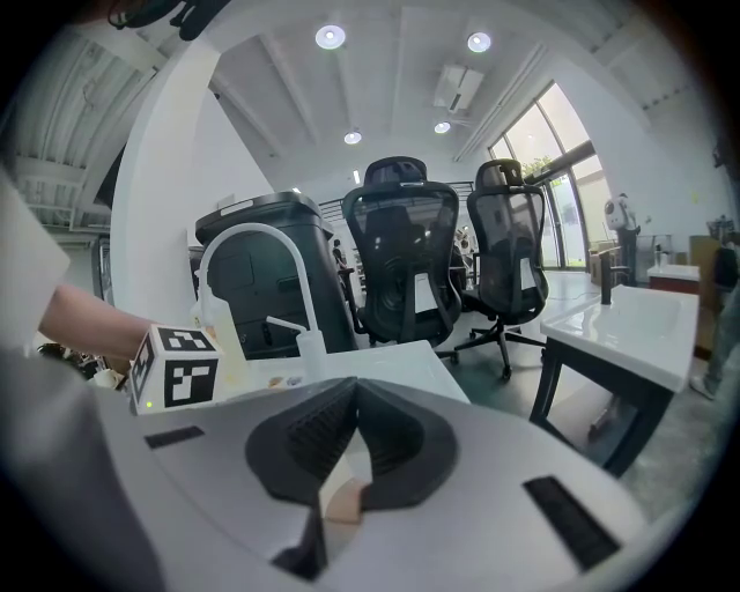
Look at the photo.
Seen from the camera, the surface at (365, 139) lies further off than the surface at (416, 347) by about 145.5 inches.
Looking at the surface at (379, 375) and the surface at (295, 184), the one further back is the surface at (295, 184).
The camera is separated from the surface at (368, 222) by 25.6 inches.
